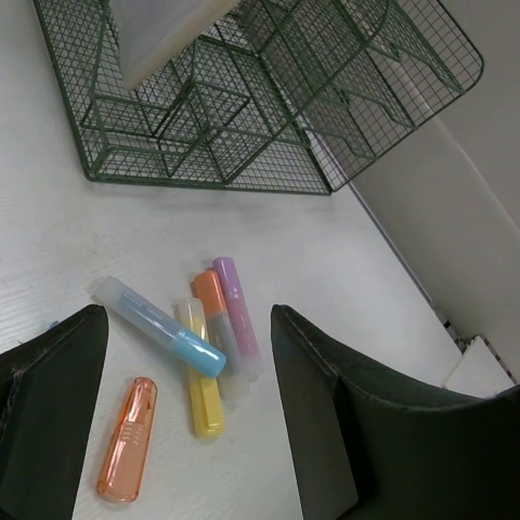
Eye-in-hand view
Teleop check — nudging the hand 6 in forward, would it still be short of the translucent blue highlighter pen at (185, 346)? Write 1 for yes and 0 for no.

0

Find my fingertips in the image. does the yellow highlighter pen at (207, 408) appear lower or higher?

lower

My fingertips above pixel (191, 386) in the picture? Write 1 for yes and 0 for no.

1

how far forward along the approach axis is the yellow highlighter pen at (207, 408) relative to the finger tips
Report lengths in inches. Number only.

1.6

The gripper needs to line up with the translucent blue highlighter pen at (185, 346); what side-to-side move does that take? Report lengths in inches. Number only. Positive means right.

-0.3

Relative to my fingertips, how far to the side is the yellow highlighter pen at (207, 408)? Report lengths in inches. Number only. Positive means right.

0.3

